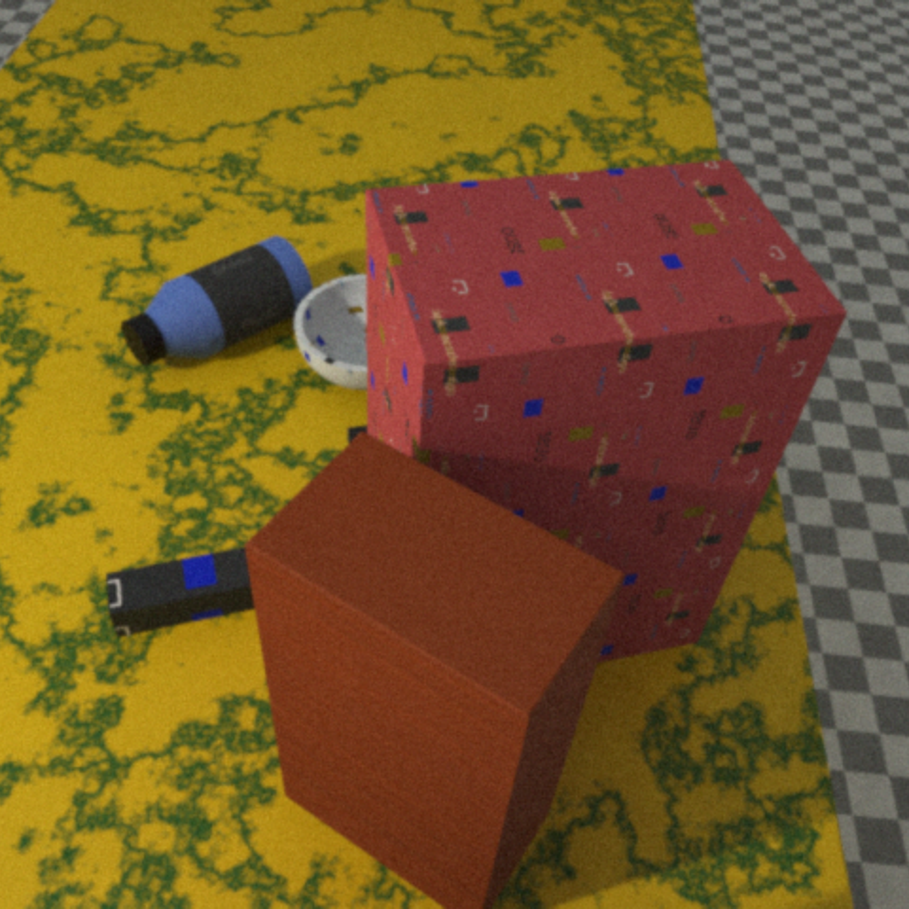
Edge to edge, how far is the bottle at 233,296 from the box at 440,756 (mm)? 247
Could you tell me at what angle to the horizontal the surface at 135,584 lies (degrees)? 0
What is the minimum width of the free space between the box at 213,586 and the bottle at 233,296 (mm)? 150
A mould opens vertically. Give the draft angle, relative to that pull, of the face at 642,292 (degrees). 90
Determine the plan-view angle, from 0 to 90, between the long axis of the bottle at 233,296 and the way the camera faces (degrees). 44
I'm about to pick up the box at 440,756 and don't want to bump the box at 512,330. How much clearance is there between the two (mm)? 9
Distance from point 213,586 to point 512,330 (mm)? 242
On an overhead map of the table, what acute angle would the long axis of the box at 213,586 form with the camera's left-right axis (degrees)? 16
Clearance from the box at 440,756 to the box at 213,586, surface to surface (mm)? 74
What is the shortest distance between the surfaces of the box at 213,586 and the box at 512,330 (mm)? 60
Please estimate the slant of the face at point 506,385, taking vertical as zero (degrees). 0
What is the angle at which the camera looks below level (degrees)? 48
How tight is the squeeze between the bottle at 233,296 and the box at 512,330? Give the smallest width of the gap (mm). 165
